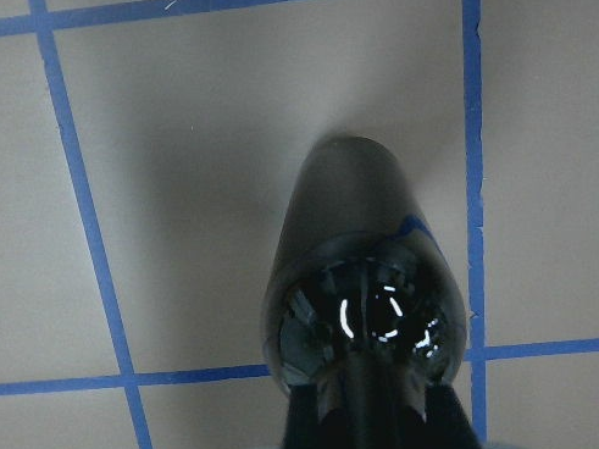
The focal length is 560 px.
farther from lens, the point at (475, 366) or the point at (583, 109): point at (475, 366)
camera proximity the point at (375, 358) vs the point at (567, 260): point at (375, 358)
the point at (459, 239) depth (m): 0.346
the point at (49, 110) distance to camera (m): 0.342
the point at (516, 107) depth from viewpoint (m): 0.315
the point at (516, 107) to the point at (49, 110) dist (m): 0.274
